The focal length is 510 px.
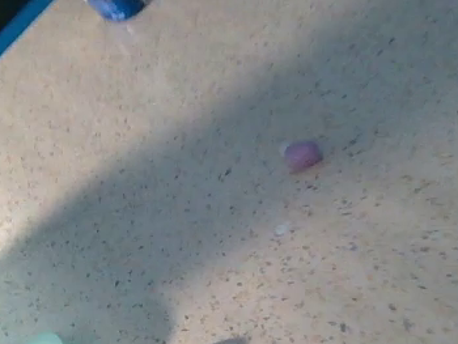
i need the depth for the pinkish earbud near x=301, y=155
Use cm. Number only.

32.1

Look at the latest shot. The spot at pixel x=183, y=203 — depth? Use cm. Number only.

35.3

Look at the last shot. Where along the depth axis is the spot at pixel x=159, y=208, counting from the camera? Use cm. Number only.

36.0

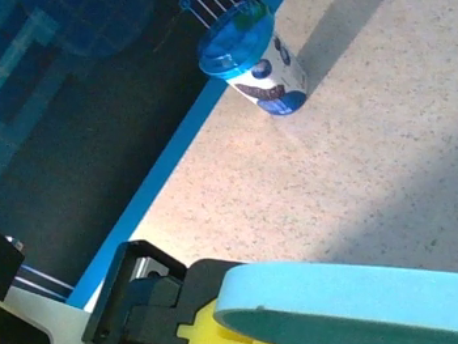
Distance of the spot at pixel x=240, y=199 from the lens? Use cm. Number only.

57.2

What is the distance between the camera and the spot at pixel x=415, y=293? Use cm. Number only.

6.5

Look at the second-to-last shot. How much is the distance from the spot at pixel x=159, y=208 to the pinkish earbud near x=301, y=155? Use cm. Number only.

10.8

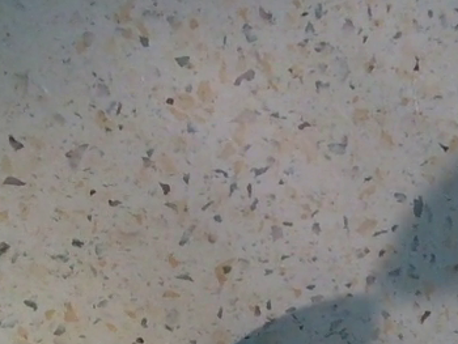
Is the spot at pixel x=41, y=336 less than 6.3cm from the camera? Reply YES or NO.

NO

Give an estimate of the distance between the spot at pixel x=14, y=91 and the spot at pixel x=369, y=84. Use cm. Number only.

7.7

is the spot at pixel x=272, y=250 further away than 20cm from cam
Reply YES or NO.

NO

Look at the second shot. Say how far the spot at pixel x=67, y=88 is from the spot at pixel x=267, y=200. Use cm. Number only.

31.8

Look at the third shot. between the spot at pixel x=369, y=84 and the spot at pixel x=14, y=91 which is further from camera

spot at pixel x=369, y=84

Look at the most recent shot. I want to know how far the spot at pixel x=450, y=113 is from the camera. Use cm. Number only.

12.8

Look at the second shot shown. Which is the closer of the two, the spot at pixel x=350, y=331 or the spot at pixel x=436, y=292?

spot at pixel x=436, y=292

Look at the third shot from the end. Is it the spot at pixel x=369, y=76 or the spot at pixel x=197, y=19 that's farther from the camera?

spot at pixel x=197, y=19

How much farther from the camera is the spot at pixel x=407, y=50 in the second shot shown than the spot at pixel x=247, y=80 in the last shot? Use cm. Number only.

40.7

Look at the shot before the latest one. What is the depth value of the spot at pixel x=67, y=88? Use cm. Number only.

67.8

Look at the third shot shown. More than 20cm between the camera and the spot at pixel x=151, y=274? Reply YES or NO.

NO

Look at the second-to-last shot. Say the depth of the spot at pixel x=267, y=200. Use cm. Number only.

54.1

